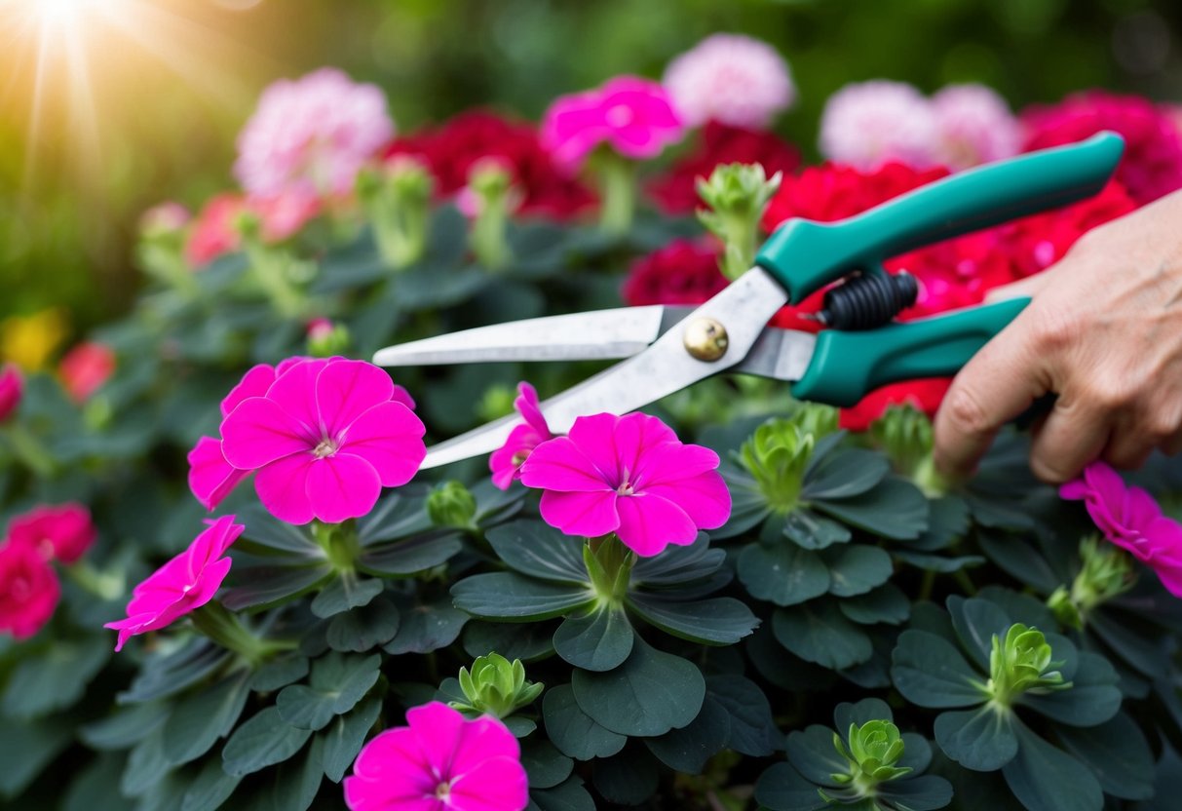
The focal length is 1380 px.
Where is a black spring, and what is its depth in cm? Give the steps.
Position in the image: (867, 300)
Edges: (817, 316), (919, 285)
Apparent span = √((919 − 817)² + (316 − 285)²) = 107 px
Actual span ≈ 2.9 cm
Depth = focal length × actual span / apparent span = 1380 × 2.9 / 107 = 37.4 cm
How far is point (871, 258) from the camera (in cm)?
37.8
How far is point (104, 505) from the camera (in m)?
0.53
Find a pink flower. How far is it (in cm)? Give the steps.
Position in the image: (628, 482)
Edges: (521, 466), (730, 501)
Apparent span = √((730 − 521)² + (501 − 466)²) = 212 px
Actual span ≈ 4.8 cm
Depth = focal length × actual span / apparent span = 1380 × 4.8 / 212 = 31.2 cm
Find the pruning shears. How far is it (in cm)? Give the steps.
Position in the image: (776, 287)
Edges: (427, 457), (1106, 179)
Apparent span = √((1106 − 427)² + (457 − 179)²) = 734 px
Actual span ≈ 19.9 cm
Depth = focal length × actual span / apparent span = 1380 × 19.9 / 734 = 37.4 cm
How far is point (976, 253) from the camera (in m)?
0.43
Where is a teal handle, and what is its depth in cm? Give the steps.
Position in the image: (936, 214)
Edges: (762, 267), (1121, 150)
Apparent span = √((1121 − 762)² + (267 − 150)²) = 378 px
Actual span ≈ 10.4 cm
Depth = focal length × actual span / apparent span = 1380 × 10.4 / 378 = 38.0 cm
